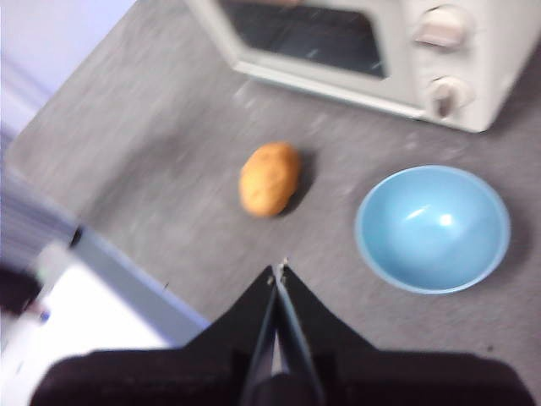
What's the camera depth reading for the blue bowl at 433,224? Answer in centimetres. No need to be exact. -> 38
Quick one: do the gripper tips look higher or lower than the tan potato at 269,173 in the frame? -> lower
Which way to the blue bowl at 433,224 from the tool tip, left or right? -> right
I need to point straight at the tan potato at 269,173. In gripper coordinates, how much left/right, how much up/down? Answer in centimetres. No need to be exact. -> 1 to the left, 5 down
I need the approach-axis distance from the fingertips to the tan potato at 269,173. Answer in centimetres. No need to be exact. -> 29
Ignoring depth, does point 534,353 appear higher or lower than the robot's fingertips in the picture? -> lower
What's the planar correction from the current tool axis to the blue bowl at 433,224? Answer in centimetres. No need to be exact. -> 16 to the right, 9 down
